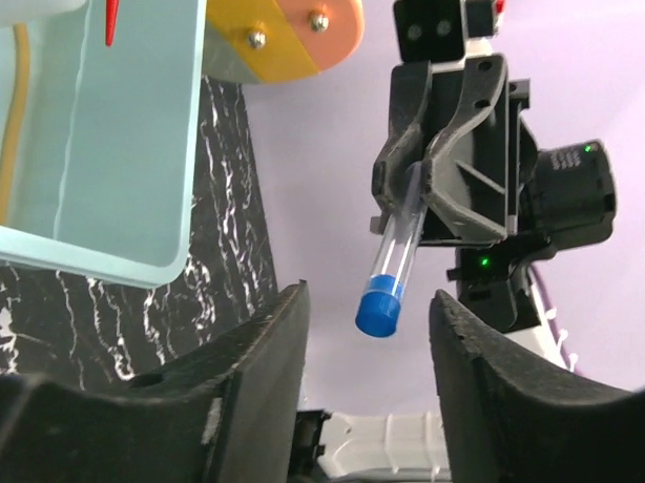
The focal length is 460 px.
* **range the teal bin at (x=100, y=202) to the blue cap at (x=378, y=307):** 12 inches
